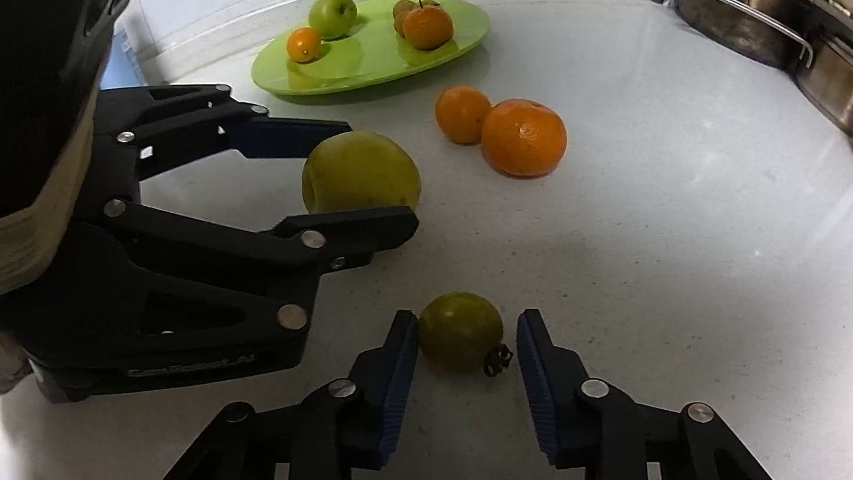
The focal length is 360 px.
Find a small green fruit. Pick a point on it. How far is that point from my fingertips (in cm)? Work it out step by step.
Where the fingertips would meet: pixel (469, 321), depth ≈ 12.9 cm
Small green fruit: pixel (458, 333), depth ≈ 10.8 cm
Ahead = object depth - fingertip depth = 10.8 - 12.9 = -2.1 cm
Right of the fingertips ≈ -0.4 cm
Down from the fingertips ≈ -0.2 cm
Straight-line distance = √(ahead² + right² + down²) = √((-2.1)² + (-0.4)² + (-0.2)²) = 2.1 cm
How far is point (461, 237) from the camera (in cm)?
16.4
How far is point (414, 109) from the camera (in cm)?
23.3
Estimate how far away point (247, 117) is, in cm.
12.5
